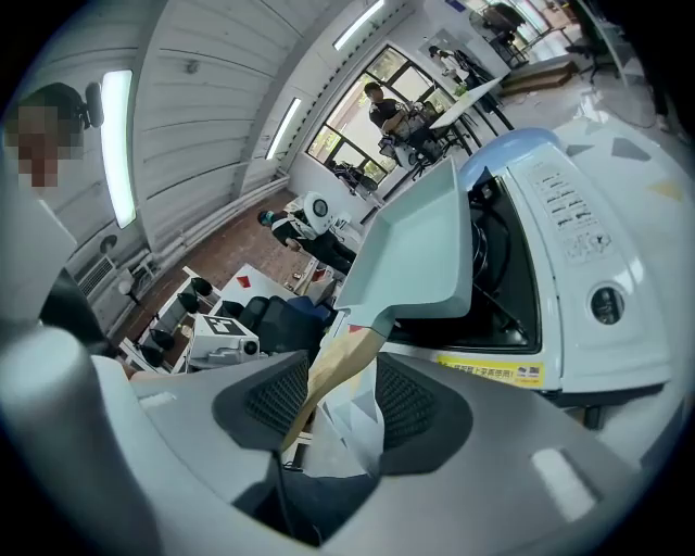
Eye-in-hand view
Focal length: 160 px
How far off is the pan from whoever took this picture, in inches? Tell me briefly.

Around 7.5 in.

distance the handle near (332,369) and point (279,300)
Measure in inches. Tell me briefly.

I'd say 60.2 in.

